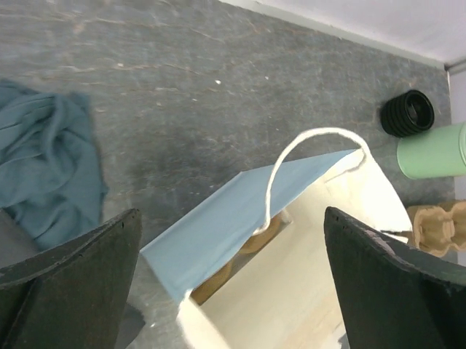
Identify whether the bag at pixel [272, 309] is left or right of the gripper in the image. right
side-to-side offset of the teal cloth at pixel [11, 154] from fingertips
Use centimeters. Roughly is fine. left: 25 centimeters
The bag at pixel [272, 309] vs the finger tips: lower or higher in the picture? lower
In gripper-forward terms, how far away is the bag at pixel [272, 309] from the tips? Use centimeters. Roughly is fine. approximately 3 centimeters
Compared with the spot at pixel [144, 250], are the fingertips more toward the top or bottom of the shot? top
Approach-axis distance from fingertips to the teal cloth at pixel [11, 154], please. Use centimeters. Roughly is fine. approximately 16 centimeters
